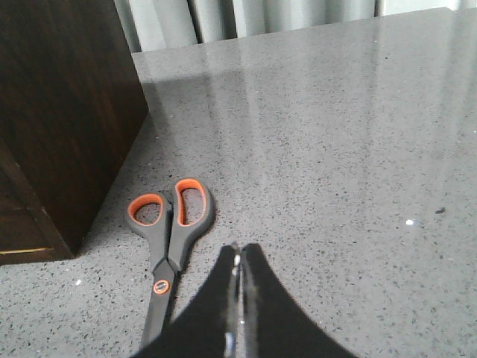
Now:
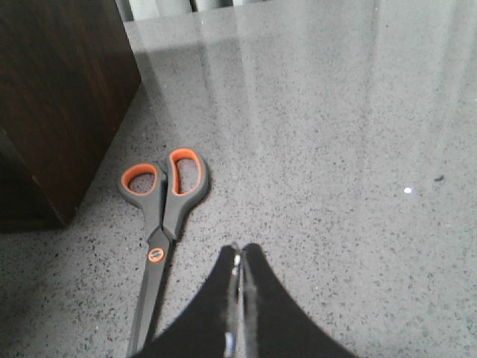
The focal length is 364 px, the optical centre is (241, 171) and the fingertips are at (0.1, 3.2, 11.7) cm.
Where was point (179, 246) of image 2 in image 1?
[184, 278]
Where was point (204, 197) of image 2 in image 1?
[209, 227]
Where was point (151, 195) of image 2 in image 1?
[157, 226]
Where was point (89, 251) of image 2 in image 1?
[94, 282]
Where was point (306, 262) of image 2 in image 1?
[310, 296]
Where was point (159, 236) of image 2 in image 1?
[164, 268]
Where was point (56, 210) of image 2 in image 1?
[63, 240]
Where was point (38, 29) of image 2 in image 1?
[52, 65]
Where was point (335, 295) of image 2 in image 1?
[338, 330]
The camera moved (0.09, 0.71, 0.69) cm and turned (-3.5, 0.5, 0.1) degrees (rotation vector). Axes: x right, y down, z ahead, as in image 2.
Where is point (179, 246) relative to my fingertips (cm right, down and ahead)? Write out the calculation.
Match in image 1: (184, 278)
Lens distortion: small
Without the rotation = (184, 278) rotated by (3.5, -0.5, -0.1) degrees = (182, 254)
Disparity in y = 254 - 246 = 8 px, too small to triangulate
Depth ≈ 26.4 cm
Right of the camera = (x - centre x) * depth / focal length = (179 - 241) * 26.4 / 364 = -4.5 cm
Down from the camera = (y - centre y) * depth / focal length = (246 - 171) * 26.4 / 364 = 5.4 cm
Offset = (right, down, depth) - fingertips = (-4.5, 5.4, 26.4) - (0.1, 3.2, 11.7) = (-4.6, 2.2, 14.7) cm
Is that point where the fingertips would close? no
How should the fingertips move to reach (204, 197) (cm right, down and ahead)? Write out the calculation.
Match in image 1: (209, 227)
Lens distortion: small
Without the rotation = (209, 227) rotated by (3.5, -0.5, -0.1) degrees = (206, 205)
Disparity in y = 205 - 197 = 8 px, too small to triangulate
Depth ≈ 30.0 cm
Right of the camera = (x - centre x) * depth / focal length = (204 - 241) * 30.0 / 364 = -3.0 cm
Down from the camera = (y - centre y) * depth / focal length = (197 - 171) * 30.0 / 364 = 2.1 cm
Offset = (right, down, depth) - fingertips = (-3.0, 2.1, 30.0) - (0.1, 3.2, 11.7) = (-3.1, -1.1, 18.3) cm
Is that point where the fingertips would close? no
